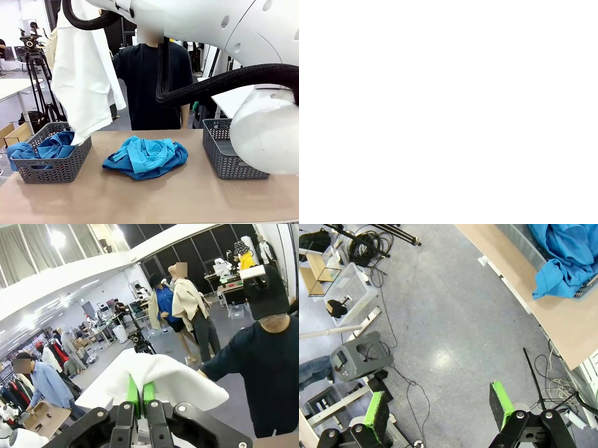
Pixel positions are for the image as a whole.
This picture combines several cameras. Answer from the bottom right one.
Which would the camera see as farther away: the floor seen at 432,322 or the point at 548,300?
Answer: The floor seen at 432,322, by depth.
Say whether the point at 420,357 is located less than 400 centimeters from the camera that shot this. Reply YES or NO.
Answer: YES
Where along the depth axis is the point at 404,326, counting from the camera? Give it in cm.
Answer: It's 155.0 centimeters away.
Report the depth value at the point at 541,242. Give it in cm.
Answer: Around 35.8 centimeters.
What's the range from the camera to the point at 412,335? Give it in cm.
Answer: Roughly 154.1 centimeters.
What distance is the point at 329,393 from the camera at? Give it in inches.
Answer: It's roughly 76.4 inches from the lens.
